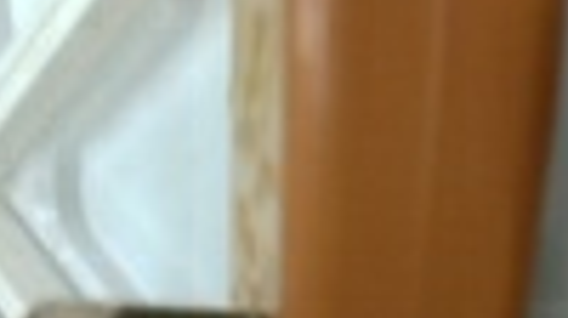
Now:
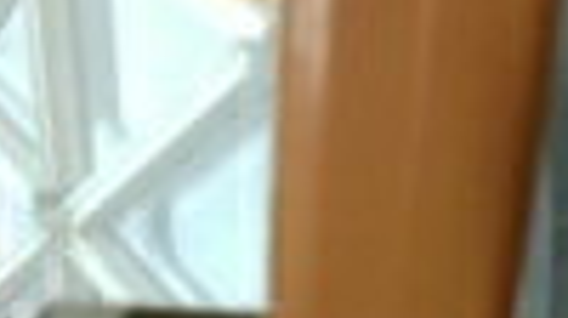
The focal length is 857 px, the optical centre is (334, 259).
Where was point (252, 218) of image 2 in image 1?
[175, 182]
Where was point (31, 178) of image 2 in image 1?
out of view
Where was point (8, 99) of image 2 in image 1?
out of view
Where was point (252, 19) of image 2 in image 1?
out of view
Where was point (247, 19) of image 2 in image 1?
out of view
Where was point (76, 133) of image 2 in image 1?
out of view
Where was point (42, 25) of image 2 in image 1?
out of view
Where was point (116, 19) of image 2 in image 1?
out of view
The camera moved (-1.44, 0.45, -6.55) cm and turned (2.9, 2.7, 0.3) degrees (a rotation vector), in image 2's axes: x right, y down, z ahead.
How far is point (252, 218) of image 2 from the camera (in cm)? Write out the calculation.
Match in image 1: (175, 182)
Lens distortion: small
Corrected for the turn = (175, 182) rotated by (-2.9, -2.7, -0.3) degrees = (133, 226)
Disparity in x = 133 - 252 = -119 px
Pixels from centre = 133 - 334 = -201 px
Depth = (focal length * move right - pixels from centre * move ahead) / disparity = (857 * (-1.44) - (-201) * (-6.55)) / (-119) = (-1234.08 - 1316.55) / (-119) = -2550.63 / (-119) = 21.4 cm
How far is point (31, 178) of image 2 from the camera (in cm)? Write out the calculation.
Match in image 1: out of view, so can't triangulate
Depth by eye: about 24.5 cm
